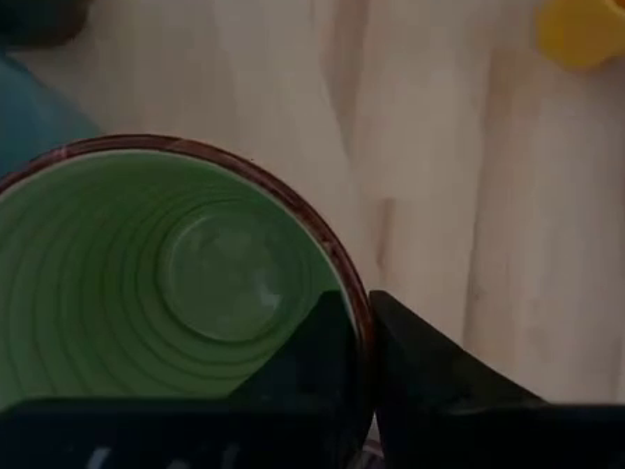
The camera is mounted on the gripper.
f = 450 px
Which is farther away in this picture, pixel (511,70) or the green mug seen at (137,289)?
pixel (511,70)

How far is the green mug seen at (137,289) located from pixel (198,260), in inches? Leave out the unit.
0.9

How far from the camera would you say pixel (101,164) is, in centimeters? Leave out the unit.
9.9

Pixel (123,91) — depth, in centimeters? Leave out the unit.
24.1

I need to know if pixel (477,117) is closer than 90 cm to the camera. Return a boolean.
True

